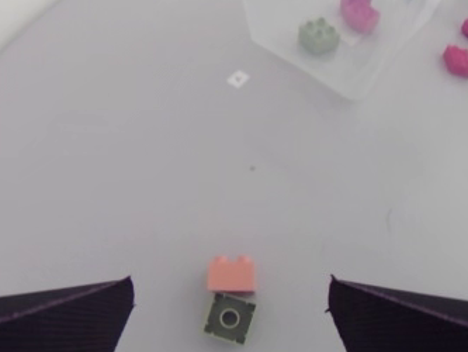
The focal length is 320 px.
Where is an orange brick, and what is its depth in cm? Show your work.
Position in the image: (234, 271)
Opposite edges: (207, 275), (255, 275)
Size in the image = 255 - 207 = 48 px
Real size ≈ 3.1 cm
Distance from the camera = focal length × real size / size in the image = 320 × 3.1 / 48 = 20.7 cm
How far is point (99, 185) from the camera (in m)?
0.271
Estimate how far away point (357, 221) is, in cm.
24.0
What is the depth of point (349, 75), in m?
0.266
